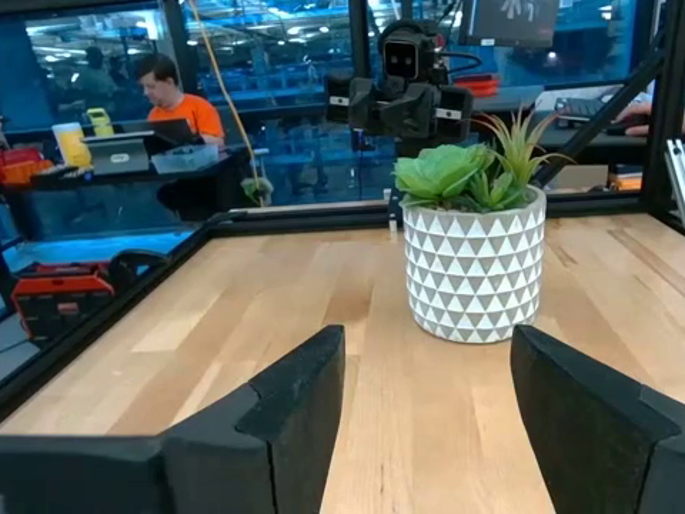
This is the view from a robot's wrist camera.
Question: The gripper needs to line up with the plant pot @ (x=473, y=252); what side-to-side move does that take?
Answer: From here, 66 millimeters right.

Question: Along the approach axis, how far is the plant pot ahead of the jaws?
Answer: Close to 284 millimeters.

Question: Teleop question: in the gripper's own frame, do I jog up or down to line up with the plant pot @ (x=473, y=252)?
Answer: Go down.

